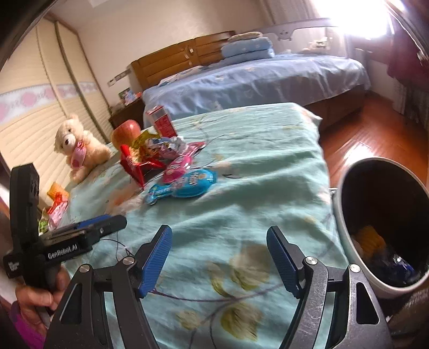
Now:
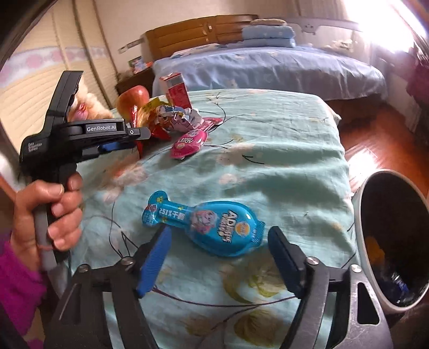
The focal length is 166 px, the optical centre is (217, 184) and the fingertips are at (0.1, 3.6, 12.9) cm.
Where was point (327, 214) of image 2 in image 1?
[300, 210]
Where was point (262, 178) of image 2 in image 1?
[238, 189]
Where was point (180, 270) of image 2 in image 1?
[174, 273]
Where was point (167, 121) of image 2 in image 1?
[156, 152]
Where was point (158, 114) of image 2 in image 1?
[147, 146]
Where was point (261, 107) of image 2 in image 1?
[240, 125]
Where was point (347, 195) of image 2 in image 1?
[322, 190]
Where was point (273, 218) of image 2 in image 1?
[249, 222]
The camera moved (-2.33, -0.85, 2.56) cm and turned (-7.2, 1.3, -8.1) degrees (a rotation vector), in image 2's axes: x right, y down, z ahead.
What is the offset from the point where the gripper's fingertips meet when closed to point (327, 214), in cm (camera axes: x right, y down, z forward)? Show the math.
Same point in image 1: (300, 210)
Lens distortion: too large to triangulate
Estimated depth ≈ 11.7 cm
Right of the camera ≈ 9.3 cm
Down from the camera ≈ 2.6 cm
From the fingertips = (right, down, depth) − fingertips = (9.3, 2.6, 11.7) − (0.1, 3.6, 12.9) = (9.2, -1.0, -1.2) cm
Would closing now pinch that exact spot? no
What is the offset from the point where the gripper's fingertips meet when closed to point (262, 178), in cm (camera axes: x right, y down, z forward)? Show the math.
Same point in image 1: (238, 189)
Lens distortion: small
Without the rotation = (238, 189) rotated by (7.2, -1.3, 8.1) degrees = (235, 171)
Shift in x = 235 − 262 = -27 px
Pixels from centre = 235 − 217 = 18 px
Depth = (focal length × move right − pixels from centre × move ahead) ÷ shift = (166 × (-2.33) − 18 × 2.56) ÷ (-27) = (-386.78 − 46.08) ÷ (-27) = -432.86 ÷ (-27) = 16.0 cm
Right of the camera = (x − centre x) × depth ÷ focal length = (262 − 217) × 16.0 ÷ 166 = 4.3 cm
Down from the camera = (y − centre y) × depth ÷ focal length = (178 − 184) × 16.0 ÷ 166 = -0.6 cm
From the fingertips = (right, down, depth) − fingertips = (4.3, -0.6, 16.0) − (0.1, 3.6, 12.9) = (4.2, -4.2, 3.1) cm
Would closing now pinch that exact spot? no
